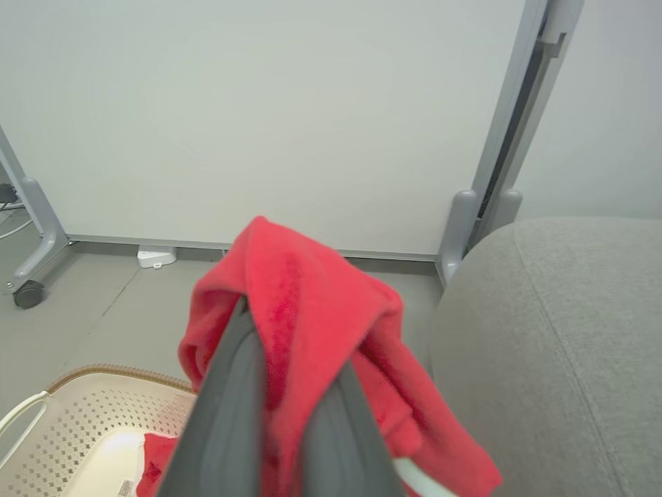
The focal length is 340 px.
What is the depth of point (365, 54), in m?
0.518
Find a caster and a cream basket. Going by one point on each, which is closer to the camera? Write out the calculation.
Caster: at (27, 296), depth ~ 75.9 cm
Cream basket: at (74, 413), depth ~ 47.1 cm
Compare the depths: 47.1 < 75.9
Closer: cream basket
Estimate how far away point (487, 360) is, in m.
0.317
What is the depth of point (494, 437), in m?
0.276
